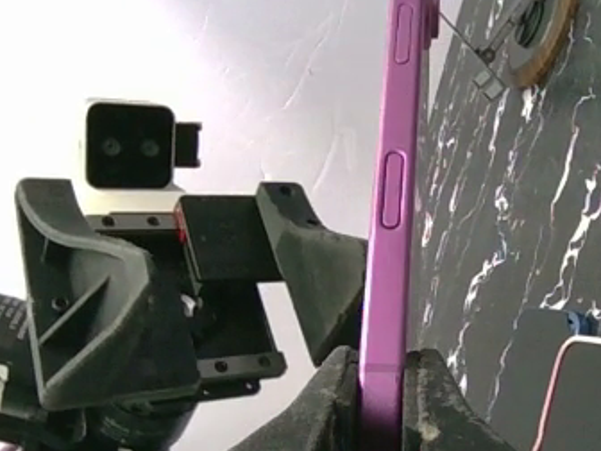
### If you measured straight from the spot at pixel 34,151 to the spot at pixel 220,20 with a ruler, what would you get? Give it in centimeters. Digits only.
22.6

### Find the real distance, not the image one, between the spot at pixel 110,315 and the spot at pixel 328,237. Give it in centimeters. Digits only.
9.0

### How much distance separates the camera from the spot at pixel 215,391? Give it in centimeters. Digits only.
33.7

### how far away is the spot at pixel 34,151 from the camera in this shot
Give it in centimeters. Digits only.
80.9

